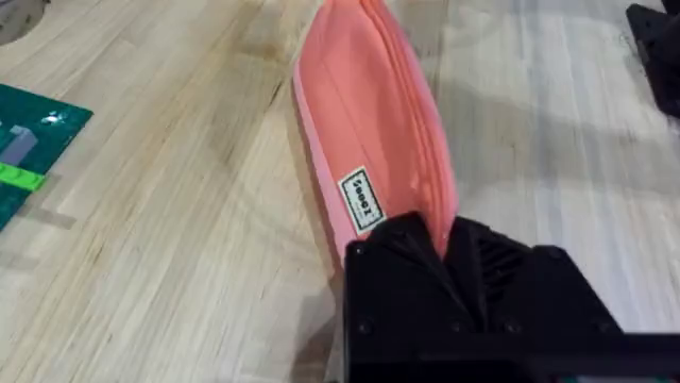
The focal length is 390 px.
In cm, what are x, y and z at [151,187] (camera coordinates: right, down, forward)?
(-12.1, -0.5, 25.3)

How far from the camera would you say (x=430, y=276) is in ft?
0.48

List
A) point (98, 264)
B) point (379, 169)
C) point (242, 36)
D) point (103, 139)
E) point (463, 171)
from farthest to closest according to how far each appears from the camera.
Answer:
point (242, 36) > point (463, 171) > point (103, 139) > point (98, 264) > point (379, 169)

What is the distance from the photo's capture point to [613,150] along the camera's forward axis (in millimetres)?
365

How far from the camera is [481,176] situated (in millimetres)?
315

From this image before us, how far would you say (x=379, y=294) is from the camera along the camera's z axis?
0.455 feet

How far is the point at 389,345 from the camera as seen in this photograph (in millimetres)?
112

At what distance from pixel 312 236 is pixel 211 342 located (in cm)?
8.7

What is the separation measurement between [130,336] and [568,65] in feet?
1.57

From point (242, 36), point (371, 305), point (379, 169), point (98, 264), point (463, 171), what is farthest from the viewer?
point (242, 36)

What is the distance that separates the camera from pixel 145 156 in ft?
0.86

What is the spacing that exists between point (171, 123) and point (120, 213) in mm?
77

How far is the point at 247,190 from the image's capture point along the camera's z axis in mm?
266

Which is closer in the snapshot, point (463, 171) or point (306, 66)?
point (306, 66)

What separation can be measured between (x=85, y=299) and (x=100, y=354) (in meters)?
0.03

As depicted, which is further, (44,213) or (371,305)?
(44,213)

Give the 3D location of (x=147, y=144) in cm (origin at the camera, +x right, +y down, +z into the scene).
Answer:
(-13.2, -3.6, 26.9)

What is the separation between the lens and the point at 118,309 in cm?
21.2

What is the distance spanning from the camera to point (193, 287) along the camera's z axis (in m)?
0.23

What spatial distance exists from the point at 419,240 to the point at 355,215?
50 mm

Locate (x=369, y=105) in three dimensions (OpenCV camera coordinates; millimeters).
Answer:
(17, -49, 210)

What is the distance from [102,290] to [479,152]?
0.29m

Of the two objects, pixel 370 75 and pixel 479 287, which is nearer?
pixel 479 287
